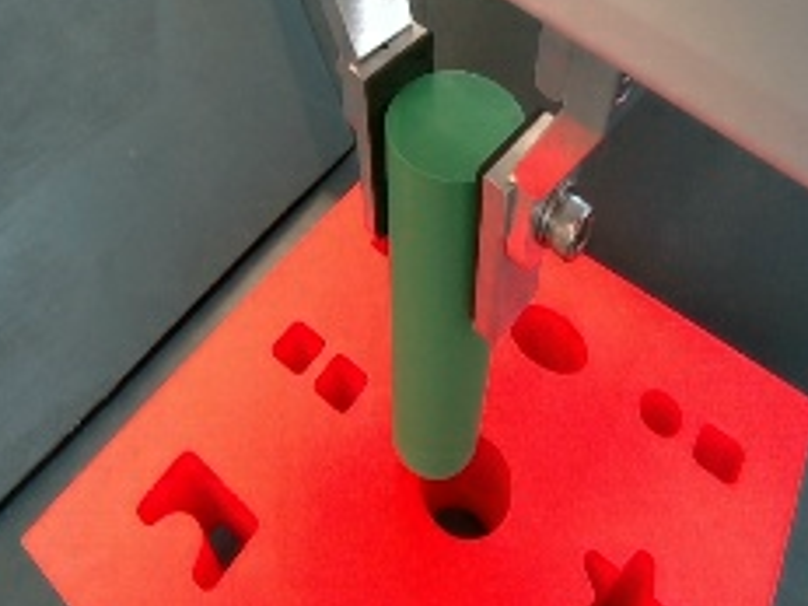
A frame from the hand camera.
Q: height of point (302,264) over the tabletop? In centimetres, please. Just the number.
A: 4.8
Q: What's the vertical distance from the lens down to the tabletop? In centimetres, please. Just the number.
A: 23.5
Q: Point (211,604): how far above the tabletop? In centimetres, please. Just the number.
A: 4.9
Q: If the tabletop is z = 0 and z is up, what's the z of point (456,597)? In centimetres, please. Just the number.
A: 4.9
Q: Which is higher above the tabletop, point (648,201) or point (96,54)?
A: point (96,54)
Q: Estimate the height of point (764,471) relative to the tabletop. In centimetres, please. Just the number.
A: 4.9
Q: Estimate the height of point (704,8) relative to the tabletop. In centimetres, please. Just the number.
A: 20.5
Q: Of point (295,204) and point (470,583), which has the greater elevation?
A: point (470,583)
